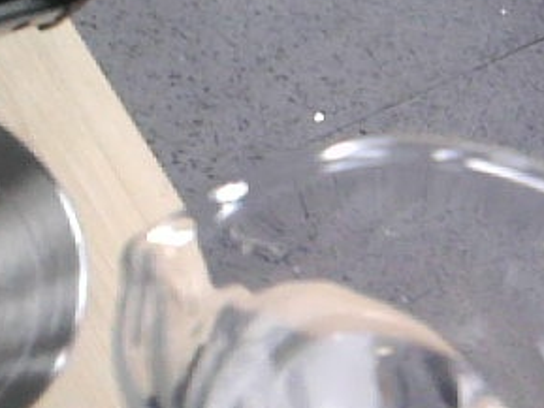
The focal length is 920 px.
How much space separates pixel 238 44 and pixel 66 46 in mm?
90

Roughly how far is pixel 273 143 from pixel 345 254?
0.686ft

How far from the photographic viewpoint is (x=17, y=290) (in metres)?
0.130

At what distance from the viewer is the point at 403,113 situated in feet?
1.428

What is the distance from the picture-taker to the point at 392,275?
16.6cm

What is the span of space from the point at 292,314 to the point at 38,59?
18.8cm

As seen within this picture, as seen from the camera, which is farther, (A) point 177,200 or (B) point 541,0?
(B) point 541,0

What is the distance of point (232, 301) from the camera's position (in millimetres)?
162

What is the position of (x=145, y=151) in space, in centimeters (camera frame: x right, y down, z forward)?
(-4.2, -1.8, 32.3)

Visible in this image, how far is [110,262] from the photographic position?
11.72 inches

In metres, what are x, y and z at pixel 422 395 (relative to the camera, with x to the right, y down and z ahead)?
(0.023, 0.030, 0.142)

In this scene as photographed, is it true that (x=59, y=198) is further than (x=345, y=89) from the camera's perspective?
No

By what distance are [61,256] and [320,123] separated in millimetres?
281

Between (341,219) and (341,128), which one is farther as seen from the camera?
(341,128)

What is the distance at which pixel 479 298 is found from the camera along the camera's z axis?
0.158m

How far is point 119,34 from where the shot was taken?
36.2 centimetres

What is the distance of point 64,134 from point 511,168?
16.6cm

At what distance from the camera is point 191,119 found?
0.363 metres

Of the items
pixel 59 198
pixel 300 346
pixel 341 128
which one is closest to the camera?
pixel 59 198

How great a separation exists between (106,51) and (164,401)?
271 mm

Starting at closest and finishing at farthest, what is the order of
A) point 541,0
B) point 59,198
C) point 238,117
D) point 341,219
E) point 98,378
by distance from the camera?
point 59,198
point 341,219
point 98,378
point 238,117
point 541,0

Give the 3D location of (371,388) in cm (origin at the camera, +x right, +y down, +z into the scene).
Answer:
(1.5, 2.9, 14.3)

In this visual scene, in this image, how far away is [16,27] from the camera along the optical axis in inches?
7.81
